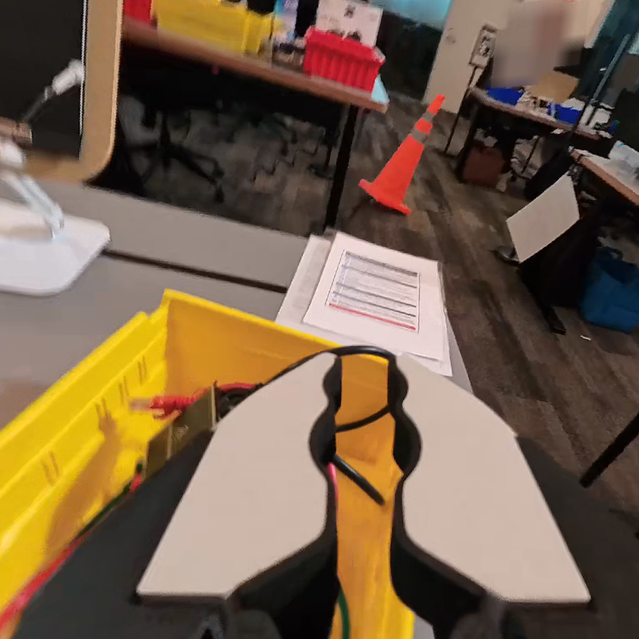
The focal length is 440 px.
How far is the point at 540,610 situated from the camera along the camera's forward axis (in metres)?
0.054

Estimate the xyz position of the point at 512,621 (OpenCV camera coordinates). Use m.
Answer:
(0.027, 0.043, 0.054)

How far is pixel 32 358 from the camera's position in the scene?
1.358 feet

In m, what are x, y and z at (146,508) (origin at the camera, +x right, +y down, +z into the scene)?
(-0.030, 0.034, 0.077)

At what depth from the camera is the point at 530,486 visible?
0.076 m

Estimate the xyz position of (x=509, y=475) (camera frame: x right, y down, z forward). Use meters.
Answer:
(0.037, 0.031, 0.079)

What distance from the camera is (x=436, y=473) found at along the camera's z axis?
3.15 inches

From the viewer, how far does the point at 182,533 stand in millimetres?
71

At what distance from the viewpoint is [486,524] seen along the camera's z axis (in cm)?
6.9

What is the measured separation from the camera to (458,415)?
0.097m

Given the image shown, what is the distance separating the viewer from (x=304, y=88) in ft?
5.292

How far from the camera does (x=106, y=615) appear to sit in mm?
59
